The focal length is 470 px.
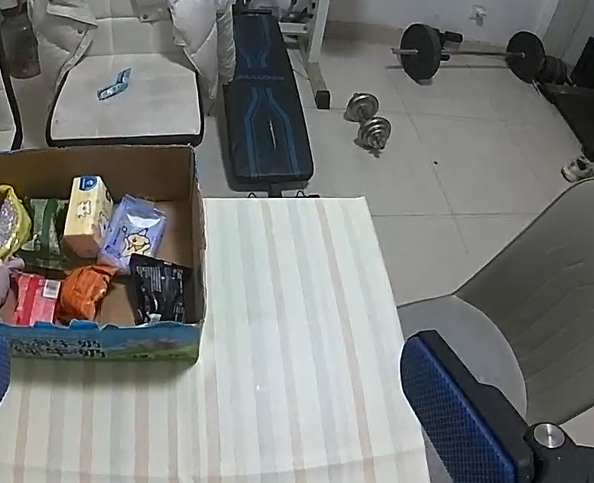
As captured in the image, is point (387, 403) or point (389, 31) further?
point (389, 31)

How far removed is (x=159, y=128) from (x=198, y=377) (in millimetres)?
788

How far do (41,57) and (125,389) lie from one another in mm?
1138

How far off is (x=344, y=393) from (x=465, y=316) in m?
0.494

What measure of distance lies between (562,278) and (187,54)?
1092 mm

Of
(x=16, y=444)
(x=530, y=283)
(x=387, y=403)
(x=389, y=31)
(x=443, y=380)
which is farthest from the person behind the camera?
(x=389, y=31)

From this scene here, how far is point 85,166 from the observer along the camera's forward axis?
0.554 meters

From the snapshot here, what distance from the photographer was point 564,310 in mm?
771

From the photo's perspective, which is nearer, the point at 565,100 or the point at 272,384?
the point at 272,384

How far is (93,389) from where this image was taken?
1.565 ft

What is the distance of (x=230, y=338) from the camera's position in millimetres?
541

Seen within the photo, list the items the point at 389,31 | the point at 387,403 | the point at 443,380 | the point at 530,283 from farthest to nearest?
the point at 389,31, the point at 530,283, the point at 387,403, the point at 443,380

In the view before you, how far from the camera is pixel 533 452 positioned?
2.99 inches

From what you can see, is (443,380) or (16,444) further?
(16,444)

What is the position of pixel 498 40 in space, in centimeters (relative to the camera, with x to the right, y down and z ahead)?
(118.6, -107.3, 232.3)

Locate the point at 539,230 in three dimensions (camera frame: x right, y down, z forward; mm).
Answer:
(459, -8, 802)

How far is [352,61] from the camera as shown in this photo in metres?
2.085

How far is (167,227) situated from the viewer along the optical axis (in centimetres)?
60.1

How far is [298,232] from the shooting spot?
0.647 m

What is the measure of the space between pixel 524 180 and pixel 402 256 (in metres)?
0.774

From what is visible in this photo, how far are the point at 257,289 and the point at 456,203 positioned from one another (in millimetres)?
1293

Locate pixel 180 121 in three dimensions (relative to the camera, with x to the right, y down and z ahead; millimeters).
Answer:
(-292, -306, 1146)

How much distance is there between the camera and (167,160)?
57.5 centimetres
